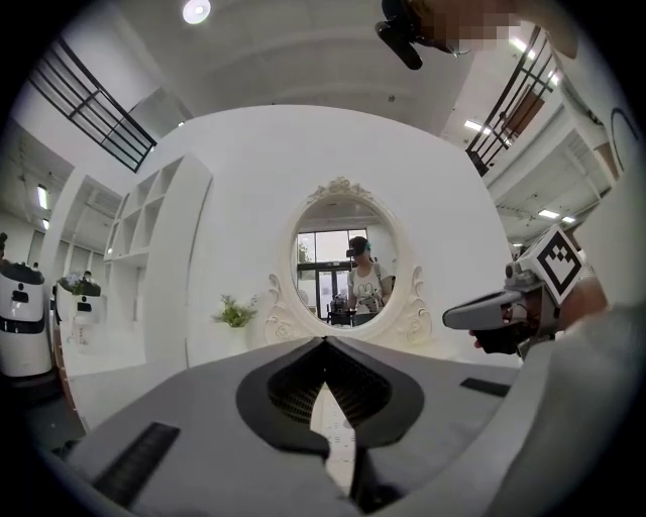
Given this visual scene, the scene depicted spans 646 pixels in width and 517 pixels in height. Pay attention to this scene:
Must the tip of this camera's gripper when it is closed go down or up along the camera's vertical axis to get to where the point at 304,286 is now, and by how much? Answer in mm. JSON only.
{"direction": "down", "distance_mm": 63}

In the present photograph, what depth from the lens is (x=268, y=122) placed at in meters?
0.98

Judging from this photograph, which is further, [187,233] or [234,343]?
[187,233]

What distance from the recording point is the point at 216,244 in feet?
2.35

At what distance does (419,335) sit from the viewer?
1.605 ft

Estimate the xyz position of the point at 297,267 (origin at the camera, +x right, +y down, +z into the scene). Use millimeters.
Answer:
(-114, 36, 659)

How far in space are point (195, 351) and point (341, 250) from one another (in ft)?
3.03

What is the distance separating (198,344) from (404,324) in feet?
3.21

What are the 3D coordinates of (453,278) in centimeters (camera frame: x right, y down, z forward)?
(57.2, 8.5, 54.5)

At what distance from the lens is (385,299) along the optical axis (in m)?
0.58

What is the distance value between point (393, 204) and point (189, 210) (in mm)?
1120

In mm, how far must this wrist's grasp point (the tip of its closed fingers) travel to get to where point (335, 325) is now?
518

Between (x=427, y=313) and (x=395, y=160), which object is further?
(x=395, y=160)

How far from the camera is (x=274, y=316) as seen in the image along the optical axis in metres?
0.57

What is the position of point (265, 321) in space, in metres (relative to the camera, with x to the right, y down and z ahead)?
(-0.229, 0.251, 0.561)

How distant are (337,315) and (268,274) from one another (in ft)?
1.10

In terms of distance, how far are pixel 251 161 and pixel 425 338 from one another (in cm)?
134.3

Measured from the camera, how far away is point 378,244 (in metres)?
0.64

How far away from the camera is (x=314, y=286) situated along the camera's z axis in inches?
25.02

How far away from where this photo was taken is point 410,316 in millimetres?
518

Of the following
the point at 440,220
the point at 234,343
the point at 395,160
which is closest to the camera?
the point at 234,343

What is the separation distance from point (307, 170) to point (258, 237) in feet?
1.48

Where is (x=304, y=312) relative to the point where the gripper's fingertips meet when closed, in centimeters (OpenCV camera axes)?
(-8.0, 15.0, 44.6)

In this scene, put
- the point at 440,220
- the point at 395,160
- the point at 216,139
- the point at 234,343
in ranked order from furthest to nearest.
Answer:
the point at 216,139 → the point at 395,160 → the point at 440,220 → the point at 234,343

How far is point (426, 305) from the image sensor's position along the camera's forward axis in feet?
1.72

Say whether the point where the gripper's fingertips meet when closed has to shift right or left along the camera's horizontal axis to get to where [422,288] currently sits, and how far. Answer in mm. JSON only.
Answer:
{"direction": "right", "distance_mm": 393}
